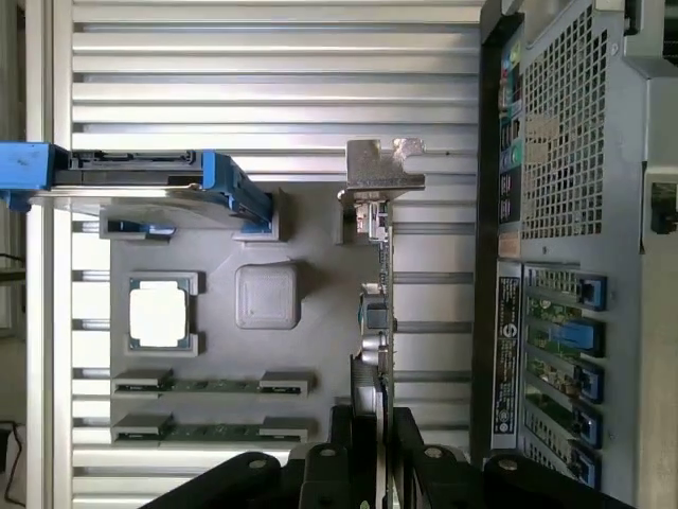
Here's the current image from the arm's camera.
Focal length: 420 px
> The point at (x=507, y=477) further away than the gpu at (x=376, y=318)? Yes or no?
no
> From the camera, how far is the point at (x=328, y=203)? No need to be exact. Reply in plain English.
It's about 0.32 metres away.
> Which one is closer up, the point at (x=228, y=74) or the point at (x=382, y=425)? Reply in plain English.
The point at (x=382, y=425) is closer to the camera.
> For this image, determine the depth of the point at (x=451, y=111). No need to be exact. Reply in plain English.
0.32 metres or so.
